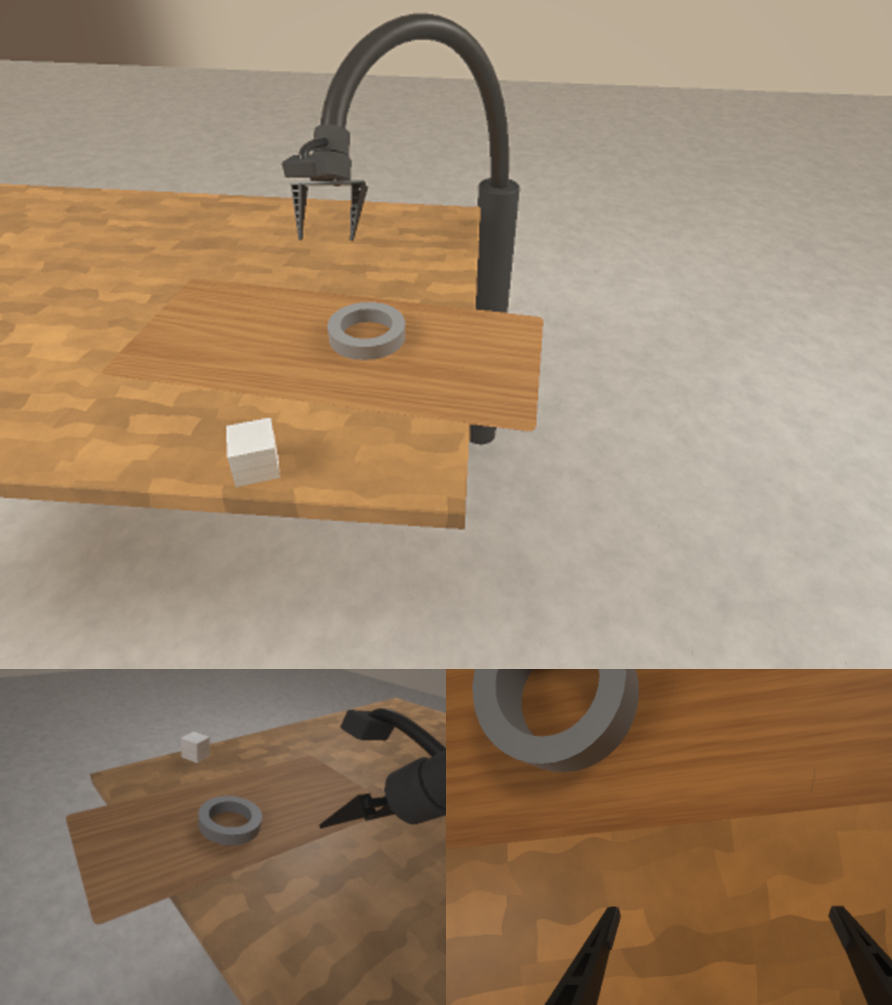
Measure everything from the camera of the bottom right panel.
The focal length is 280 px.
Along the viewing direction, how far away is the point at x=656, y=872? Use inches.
approx. 7.8 inches

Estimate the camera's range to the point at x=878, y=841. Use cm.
approx. 16.6 centimetres

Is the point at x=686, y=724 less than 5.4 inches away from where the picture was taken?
nope

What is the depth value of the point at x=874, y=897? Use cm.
approx. 16.6 centimetres

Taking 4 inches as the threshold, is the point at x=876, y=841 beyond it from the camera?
yep

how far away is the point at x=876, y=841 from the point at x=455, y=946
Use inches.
approx. 12.2 inches

